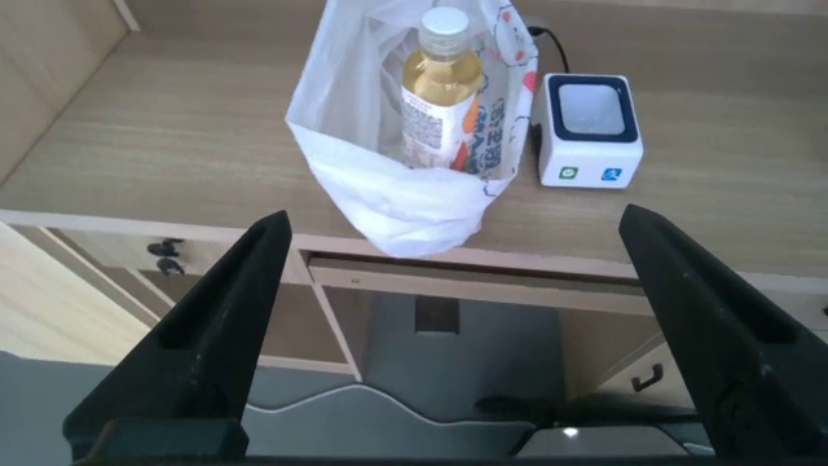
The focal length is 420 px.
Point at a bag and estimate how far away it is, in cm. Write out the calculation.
Pixel: (387, 181)
Edge pixels: (290, 128), (527, 128)
Size in the image = 527 − 290 = 237 px
Real size ≈ 21.8 cm
Depth = focal length × real size ÷ size in the image = 420 × 21.8 ÷ 237 = 38.6 cm
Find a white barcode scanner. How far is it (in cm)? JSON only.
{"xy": [591, 127], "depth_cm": 43.6}
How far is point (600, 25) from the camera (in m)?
0.652
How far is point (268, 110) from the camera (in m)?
0.530
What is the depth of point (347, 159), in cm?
36.3
